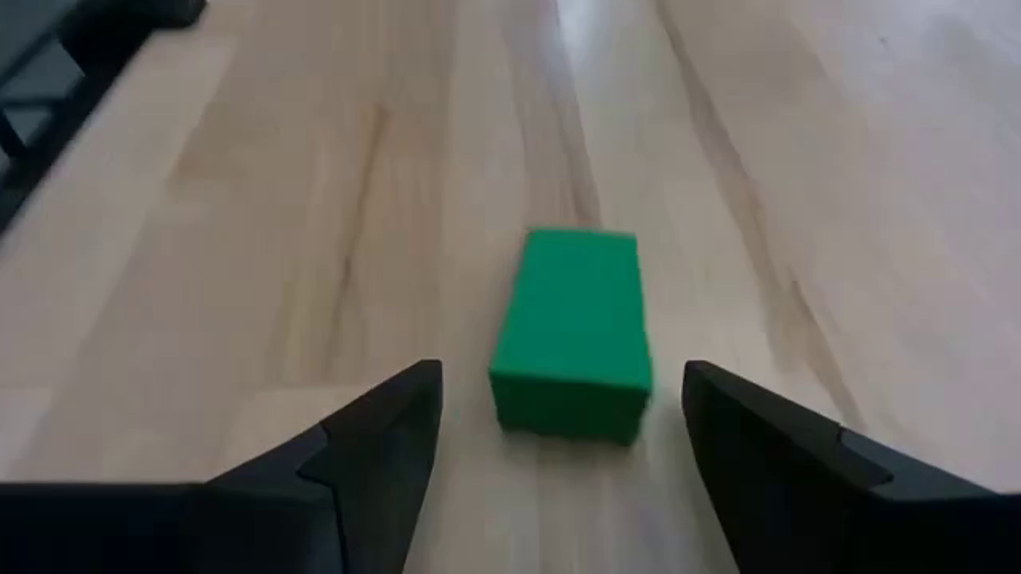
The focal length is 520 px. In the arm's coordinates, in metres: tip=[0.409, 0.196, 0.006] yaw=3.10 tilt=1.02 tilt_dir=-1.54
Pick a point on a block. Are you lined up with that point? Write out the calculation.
Block: at (571, 332)
Where the gripper would land if it went straight down: (563, 376)
Offset right in the image ≈ 0.003 m
Offset up in the image ≈ 0.004 m
Image right, in the arm's axes = (cos(yaw), sin(yaw)) = (cos(3.10), sin(3.10)) = (-0.999, 0.042)
Image up, in the arm's axes = (-sin(yaw), cos(yaw)) = (-0.042, -0.999)
Move = offset right · image right + offset up · image up = 0.003 · (-0.999, 0.042) + 0.004 · (-0.042, -0.999) = (-0.003, -0.004) m
New position = tip + move = (0.409, 0.196) + (-0.003, -0.004) = (0.406, 0.192) m
Distance to move = √((-0.003)² + (-0.004)²) = 0.005 m
Lined up (within 0.02 m)? 0.005 < 0.02, so yes
